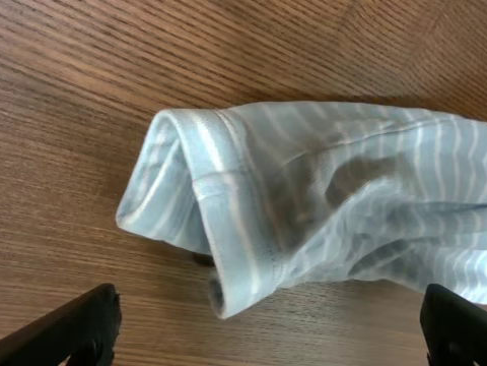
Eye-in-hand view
Sideways move to line up with the striped cloth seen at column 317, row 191, please. I need it in centimeters. Reply in plain English.
Answer:
1.9 cm right, approximately.
In the approach direction, what's the distance between the fingertips and the striped cloth in centimeters? Reply in plain English.
Answer:
Approximately 5.2 cm.
Quick one: in the hand's frame, is the striped cloth up or down from the tool line, and how far in centimeters? Reply in plain English.
Answer:
0.8 cm up relative to the gripper axis.
